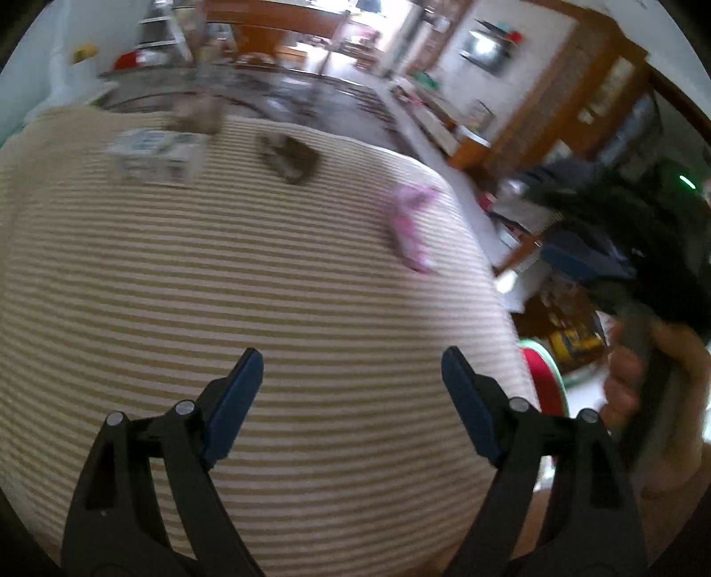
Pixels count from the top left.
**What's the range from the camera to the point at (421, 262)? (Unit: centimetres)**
27.6 cm from the camera.

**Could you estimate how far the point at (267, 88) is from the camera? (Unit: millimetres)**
About 432 mm.

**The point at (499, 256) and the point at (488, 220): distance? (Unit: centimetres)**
About 40.9 cm apart.

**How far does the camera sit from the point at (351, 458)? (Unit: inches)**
6.2 in from the camera.

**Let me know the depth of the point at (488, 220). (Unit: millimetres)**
It's about 2095 mm away.

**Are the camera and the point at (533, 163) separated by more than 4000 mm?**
nope

